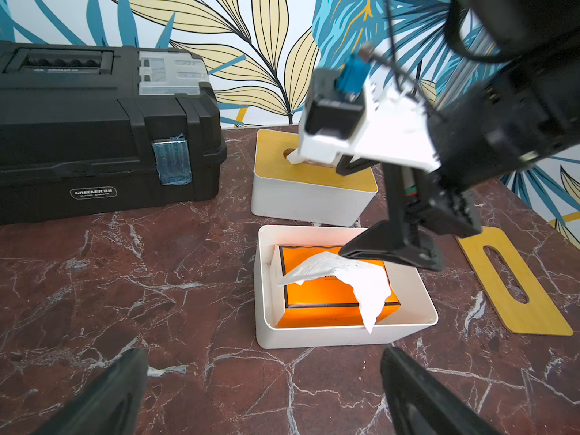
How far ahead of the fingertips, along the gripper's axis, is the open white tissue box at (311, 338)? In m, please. 0.151
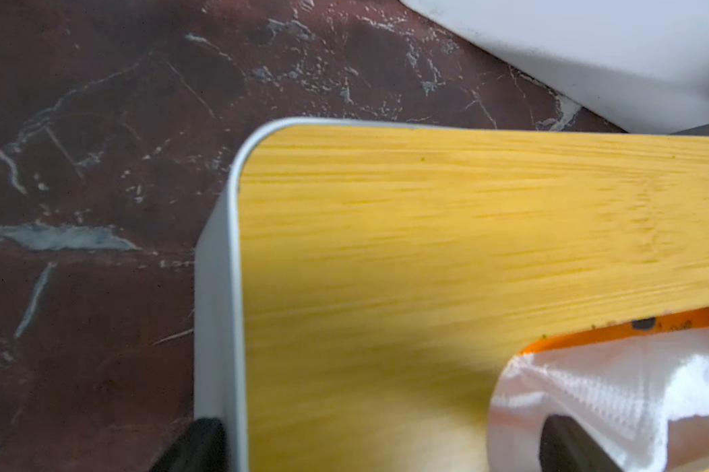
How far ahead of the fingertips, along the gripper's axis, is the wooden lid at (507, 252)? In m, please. 0.021
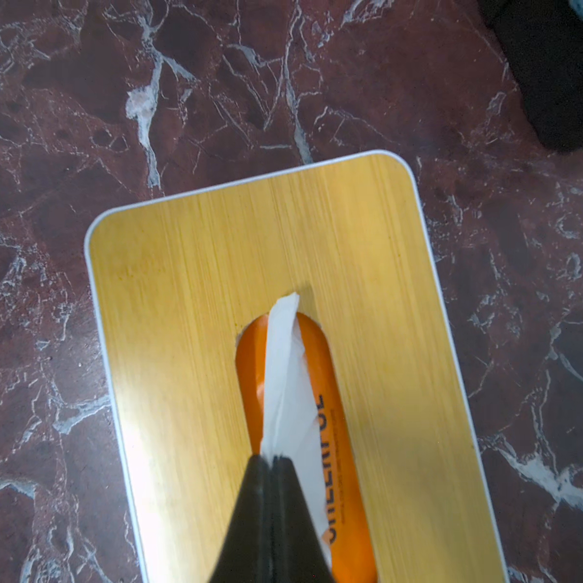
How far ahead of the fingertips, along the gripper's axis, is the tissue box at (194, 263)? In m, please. 0.052
